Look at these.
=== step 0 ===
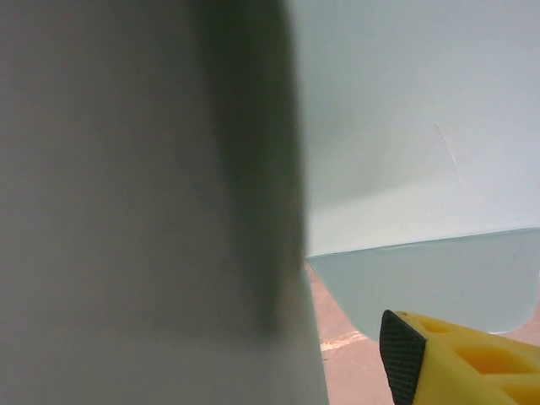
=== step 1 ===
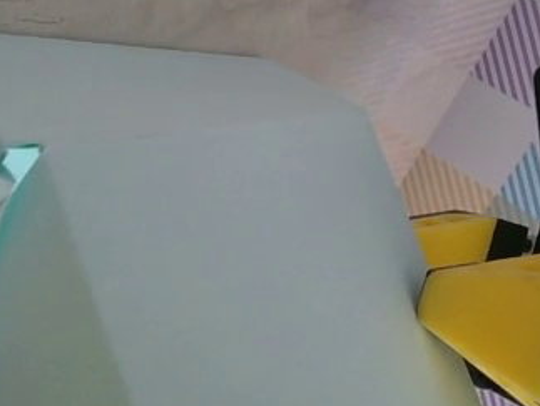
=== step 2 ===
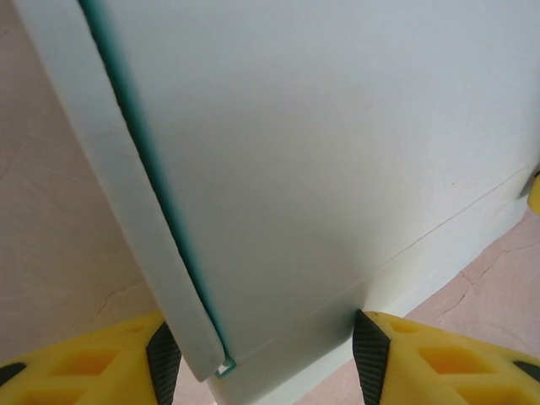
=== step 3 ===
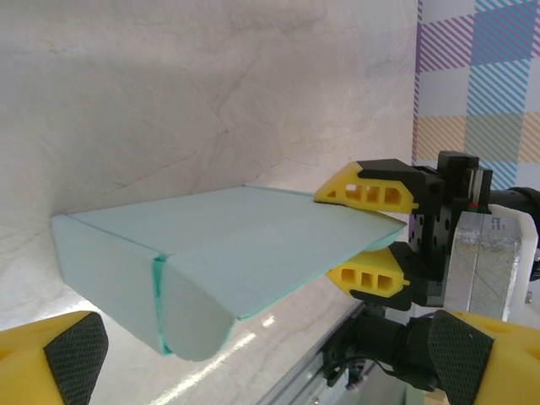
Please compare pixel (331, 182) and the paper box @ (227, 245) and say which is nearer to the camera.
paper box @ (227, 245)
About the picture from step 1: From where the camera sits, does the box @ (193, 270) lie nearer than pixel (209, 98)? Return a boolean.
true
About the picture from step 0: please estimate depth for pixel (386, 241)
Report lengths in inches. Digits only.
5.4
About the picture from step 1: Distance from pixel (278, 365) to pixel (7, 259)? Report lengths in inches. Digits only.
2.0
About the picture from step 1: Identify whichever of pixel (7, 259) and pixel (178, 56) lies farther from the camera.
pixel (178, 56)
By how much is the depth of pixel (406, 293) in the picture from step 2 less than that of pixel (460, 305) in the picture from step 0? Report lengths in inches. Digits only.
1.8
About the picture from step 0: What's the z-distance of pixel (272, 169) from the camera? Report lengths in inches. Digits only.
4.8
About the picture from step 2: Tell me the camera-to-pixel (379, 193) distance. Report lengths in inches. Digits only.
3.0
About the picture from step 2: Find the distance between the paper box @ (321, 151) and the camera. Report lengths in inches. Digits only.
2.5
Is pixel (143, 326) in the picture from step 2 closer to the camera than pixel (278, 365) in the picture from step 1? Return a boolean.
true
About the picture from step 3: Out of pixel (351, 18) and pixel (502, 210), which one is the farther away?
pixel (351, 18)
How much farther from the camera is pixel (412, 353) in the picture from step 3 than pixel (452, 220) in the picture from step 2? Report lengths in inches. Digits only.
13.1
